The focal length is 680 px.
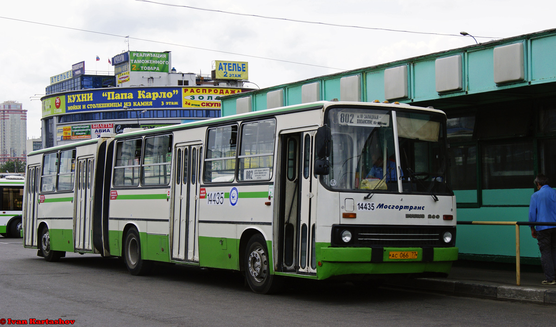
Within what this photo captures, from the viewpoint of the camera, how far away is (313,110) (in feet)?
32.1

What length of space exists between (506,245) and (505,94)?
114 inches

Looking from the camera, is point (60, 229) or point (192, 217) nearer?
point (192, 217)

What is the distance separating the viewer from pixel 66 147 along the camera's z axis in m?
17.7

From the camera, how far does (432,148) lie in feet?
33.8

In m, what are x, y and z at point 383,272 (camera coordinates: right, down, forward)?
(1.48, 1.53, 9.48)

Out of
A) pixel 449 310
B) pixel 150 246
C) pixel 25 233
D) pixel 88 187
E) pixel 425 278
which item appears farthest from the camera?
pixel 25 233

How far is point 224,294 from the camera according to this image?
10992mm

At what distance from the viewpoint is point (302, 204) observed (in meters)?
9.84

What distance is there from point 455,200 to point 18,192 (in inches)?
1066

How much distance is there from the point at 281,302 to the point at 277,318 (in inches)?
59.9

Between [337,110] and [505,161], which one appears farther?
[505,161]

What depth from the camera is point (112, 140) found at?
15805 mm

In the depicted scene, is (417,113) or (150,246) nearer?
(417,113)

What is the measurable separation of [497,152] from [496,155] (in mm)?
81

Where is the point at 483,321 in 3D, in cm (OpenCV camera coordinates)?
(245, 189, 809)

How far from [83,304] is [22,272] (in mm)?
6005

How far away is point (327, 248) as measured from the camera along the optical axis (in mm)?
9234

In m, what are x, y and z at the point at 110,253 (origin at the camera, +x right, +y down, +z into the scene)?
(-3.84, 2.05, 15.43)

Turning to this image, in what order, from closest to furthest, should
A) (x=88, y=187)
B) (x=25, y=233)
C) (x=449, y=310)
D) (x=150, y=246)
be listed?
(x=449, y=310), (x=150, y=246), (x=88, y=187), (x=25, y=233)

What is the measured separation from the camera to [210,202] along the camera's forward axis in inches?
471

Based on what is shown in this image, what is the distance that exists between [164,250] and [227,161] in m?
2.75

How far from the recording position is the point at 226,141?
11.7 metres
